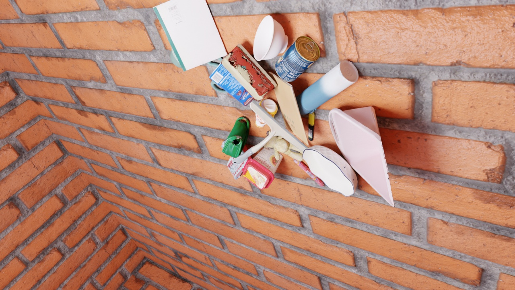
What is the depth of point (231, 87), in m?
1.182
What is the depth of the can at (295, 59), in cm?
98.8
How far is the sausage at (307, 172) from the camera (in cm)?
131.3
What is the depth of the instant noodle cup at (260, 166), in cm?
134.8
